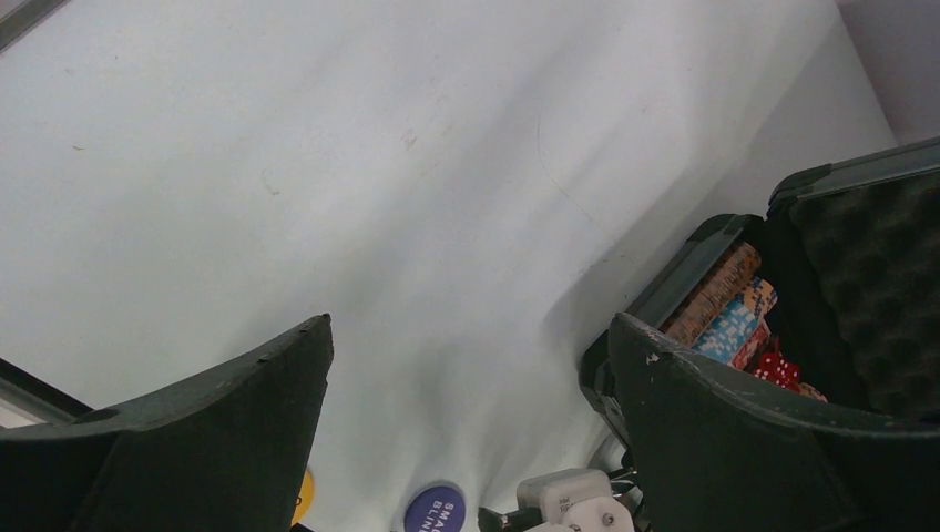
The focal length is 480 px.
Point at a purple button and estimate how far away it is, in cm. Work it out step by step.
Location: (436, 511)
Edge pixels: (408, 506), (465, 506)
Apparent span = 465 - 408 = 57 px
Actual span: about 4.4 cm
Distance = focal length * actual span / apparent span = 480 * 4.4 / 57 = 37.1 cm
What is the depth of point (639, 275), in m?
0.420
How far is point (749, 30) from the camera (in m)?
0.455
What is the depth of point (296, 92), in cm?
28.8
